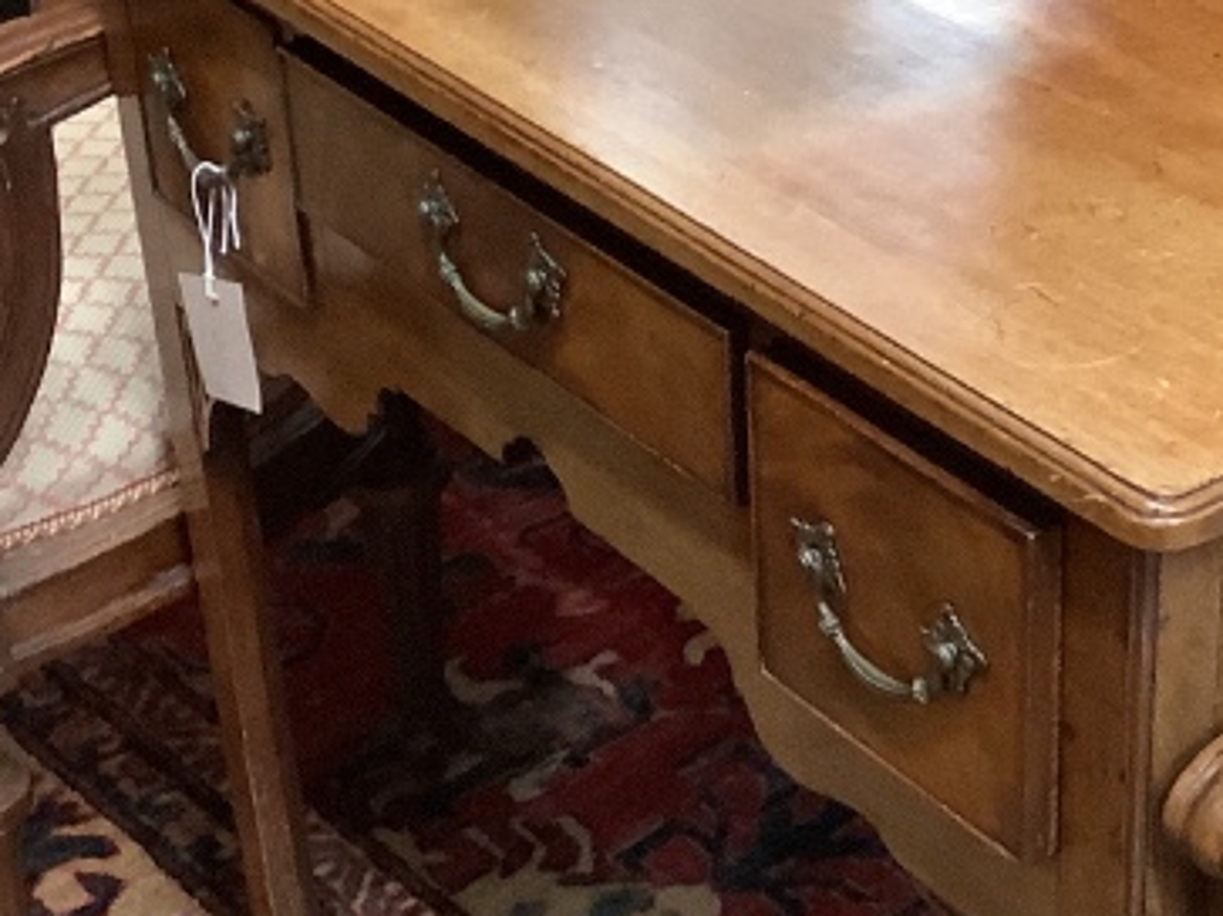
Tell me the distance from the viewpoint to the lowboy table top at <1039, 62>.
1.80 meters.

